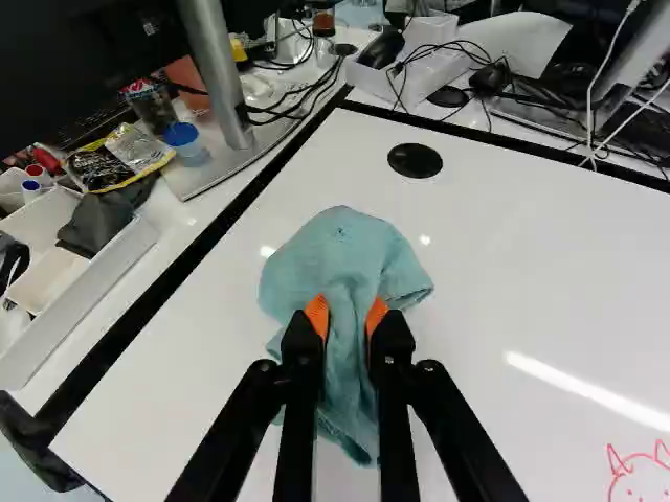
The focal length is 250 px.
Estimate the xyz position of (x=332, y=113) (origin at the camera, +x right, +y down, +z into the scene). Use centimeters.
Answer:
(-2.3, -27.7, 46.9)

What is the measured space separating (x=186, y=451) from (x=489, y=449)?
0.753 feet

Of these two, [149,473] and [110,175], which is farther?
[110,175]

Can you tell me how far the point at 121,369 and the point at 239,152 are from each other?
380mm

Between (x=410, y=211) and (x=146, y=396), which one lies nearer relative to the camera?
(x=146, y=396)

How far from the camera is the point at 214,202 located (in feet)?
1.32

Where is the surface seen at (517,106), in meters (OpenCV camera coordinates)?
(0.326, -0.291, 0.464)

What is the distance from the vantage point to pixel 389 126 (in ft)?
1.48

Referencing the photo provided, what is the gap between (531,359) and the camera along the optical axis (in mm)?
241

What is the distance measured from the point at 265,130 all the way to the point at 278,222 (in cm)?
27.2

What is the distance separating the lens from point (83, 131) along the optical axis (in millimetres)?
470

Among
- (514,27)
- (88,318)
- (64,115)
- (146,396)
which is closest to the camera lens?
(146,396)

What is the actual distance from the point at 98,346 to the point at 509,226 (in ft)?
1.72

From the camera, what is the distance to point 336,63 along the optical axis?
25.02 inches

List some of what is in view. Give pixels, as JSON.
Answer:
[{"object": "green towel", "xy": [341, 260]}]

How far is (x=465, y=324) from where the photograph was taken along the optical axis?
25.9cm

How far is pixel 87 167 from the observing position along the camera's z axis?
1.362 feet

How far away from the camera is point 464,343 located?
9.80 inches
